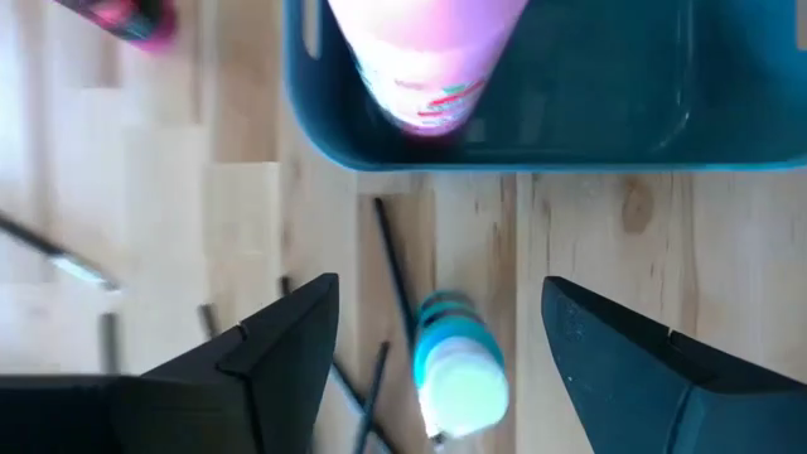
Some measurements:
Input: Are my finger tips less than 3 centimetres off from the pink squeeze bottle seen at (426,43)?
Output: Nope.
